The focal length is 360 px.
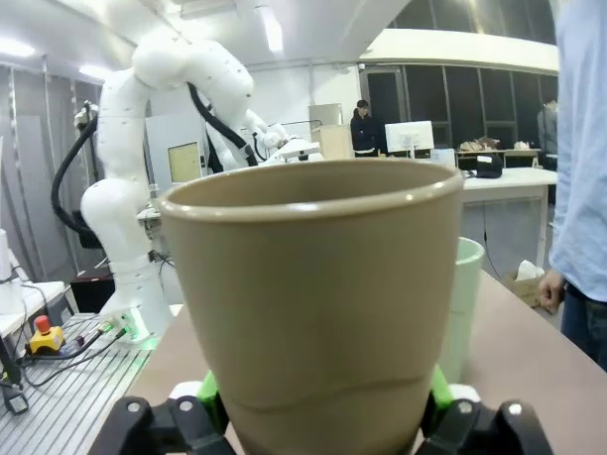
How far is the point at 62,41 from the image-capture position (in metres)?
2.94

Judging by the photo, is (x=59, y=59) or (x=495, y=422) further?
(x=59, y=59)

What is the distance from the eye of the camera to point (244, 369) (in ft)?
0.23

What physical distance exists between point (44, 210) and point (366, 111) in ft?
15.86

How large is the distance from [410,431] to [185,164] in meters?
3.28

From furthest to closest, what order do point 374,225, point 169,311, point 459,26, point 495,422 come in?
point 459,26 → point 169,311 → point 495,422 → point 374,225

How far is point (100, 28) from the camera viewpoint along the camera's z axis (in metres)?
3.05

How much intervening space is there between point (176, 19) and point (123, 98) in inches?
129.22

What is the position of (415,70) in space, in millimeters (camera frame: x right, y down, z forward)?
(1953, -2759, 5623)

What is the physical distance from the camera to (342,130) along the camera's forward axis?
2332 millimetres

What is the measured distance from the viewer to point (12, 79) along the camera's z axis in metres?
2.52

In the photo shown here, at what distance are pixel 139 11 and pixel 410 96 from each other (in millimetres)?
4564

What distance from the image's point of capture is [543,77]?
18.091ft

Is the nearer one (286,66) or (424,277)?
(424,277)

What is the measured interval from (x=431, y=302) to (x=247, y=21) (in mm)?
4373

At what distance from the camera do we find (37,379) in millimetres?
611

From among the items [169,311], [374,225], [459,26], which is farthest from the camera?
[459,26]

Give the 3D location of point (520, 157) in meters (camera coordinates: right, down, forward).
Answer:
(3.892, -1.293, 5.494)

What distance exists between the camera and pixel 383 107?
5783 millimetres

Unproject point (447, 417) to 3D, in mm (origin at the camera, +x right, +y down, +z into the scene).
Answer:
(40, 52, 82)

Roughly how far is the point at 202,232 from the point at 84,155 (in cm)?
540.2

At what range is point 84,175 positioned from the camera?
4.38 m

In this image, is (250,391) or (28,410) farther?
(28,410)
